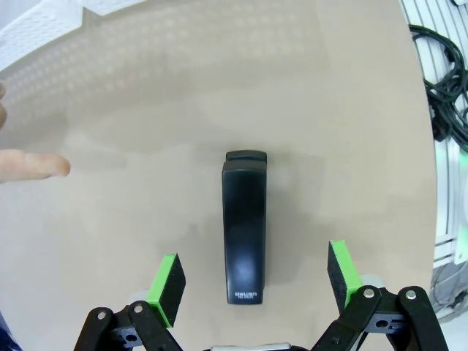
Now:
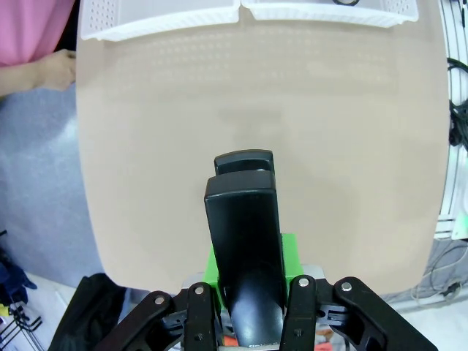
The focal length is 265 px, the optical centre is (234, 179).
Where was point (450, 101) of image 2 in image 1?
[424, 79]
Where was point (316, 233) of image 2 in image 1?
[231, 311]
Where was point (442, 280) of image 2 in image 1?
[446, 292]
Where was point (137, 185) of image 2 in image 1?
[12, 251]
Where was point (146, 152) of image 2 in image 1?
[11, 211]
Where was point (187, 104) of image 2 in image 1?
[36, 146]
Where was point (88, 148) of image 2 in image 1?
out of view
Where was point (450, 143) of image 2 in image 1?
[434, 138]
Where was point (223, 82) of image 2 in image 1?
[67, 109]
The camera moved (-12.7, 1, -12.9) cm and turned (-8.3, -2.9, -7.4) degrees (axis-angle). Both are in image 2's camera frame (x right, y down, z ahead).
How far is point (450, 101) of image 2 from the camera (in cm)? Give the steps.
Match in image 1: (424, 79)
Lens distortion: too large to triangulate
Depth by eye ≈ 40.9 cm
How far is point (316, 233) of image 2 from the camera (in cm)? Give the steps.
Match in image 1: (231, 311)
Lens distortion: too large to triangulate
Depth by eye ≈ 37.6 cm
